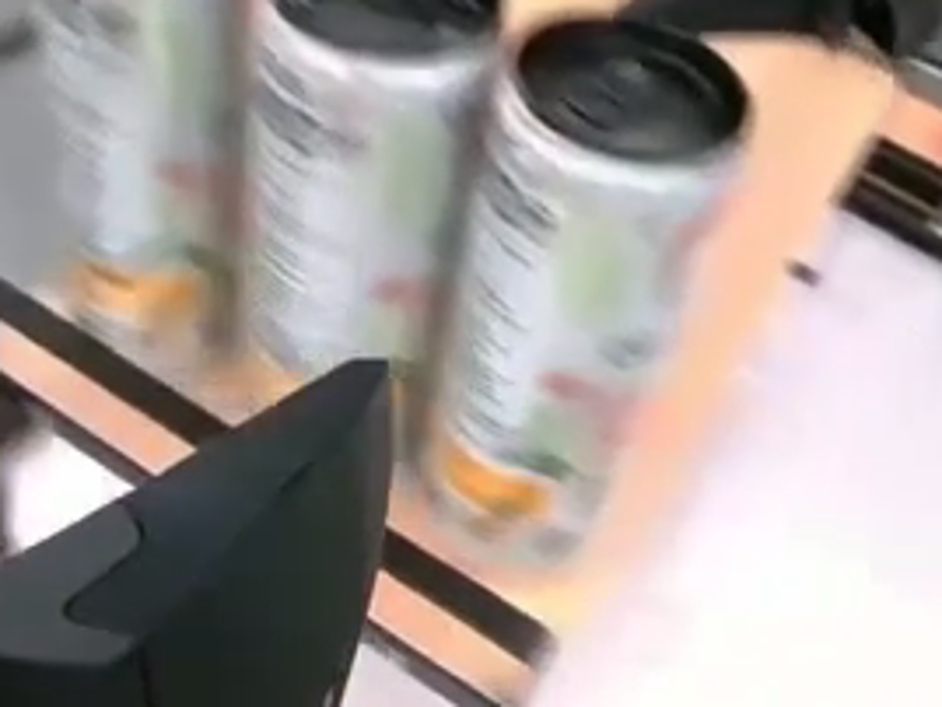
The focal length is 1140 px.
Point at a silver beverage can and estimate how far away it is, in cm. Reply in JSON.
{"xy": [372, 19], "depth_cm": 24.6}
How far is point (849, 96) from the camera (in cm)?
56.9
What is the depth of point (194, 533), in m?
0.070
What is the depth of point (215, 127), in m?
0.289
